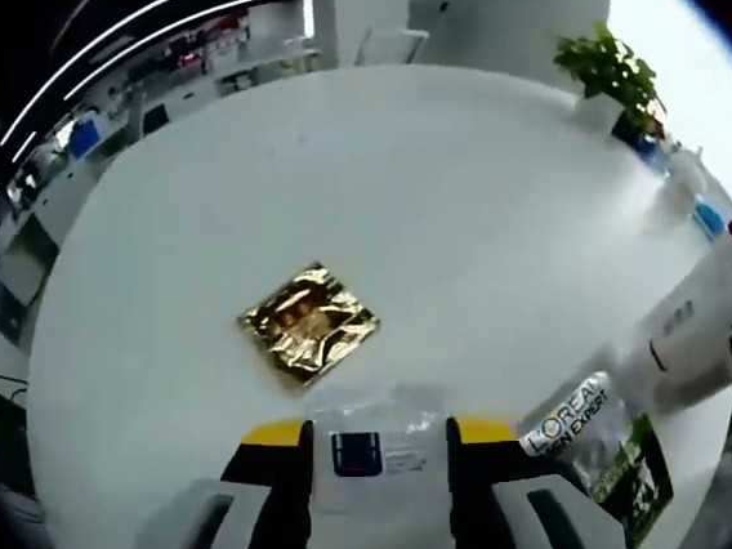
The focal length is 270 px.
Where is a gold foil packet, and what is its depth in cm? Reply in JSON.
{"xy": [308, 322], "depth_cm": 15.3}
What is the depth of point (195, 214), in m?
0.218
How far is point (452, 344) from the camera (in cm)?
14.5
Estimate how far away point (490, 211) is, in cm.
20.6
